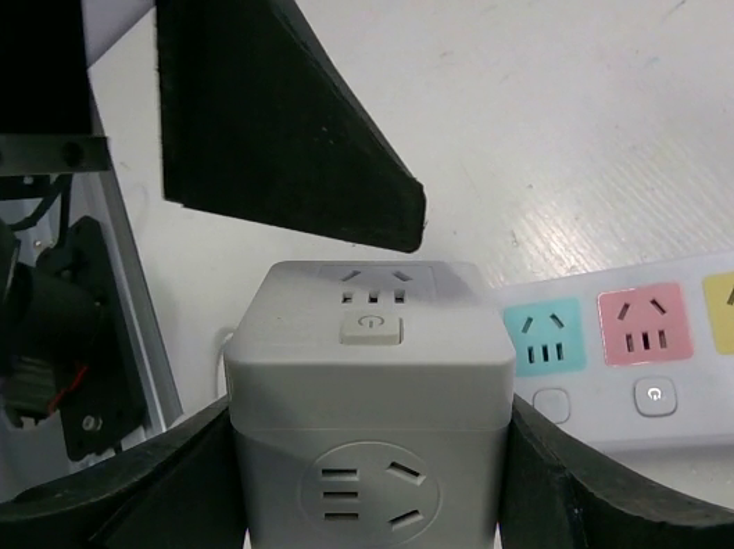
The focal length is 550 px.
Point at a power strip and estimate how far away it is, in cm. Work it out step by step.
Pixel: (686, 352)
Edges: (661, 263), (690, 445)
Apparent size = √((690 − 661)² + (445 − 263)²) = 184 px
Actual size ≈ 7.7 cm
Distance = focal length × actual size ÷ apparent size = 550 × 7.7 ÷ 184 = 23.0 cm
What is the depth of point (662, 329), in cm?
22.7
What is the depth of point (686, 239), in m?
0.260
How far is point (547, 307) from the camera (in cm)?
25.0
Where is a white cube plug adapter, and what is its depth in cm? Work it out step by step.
Pixel: (369, 370)
Edges: (231, 415), (509, 415)
Apparent size = 509 − 231 = 278 px
Actual size ≈ 5.7 cm
Distance = focal length × actual size ÷ apparent size = 550 × 5.7 ÷ 278 = 11.3 cm
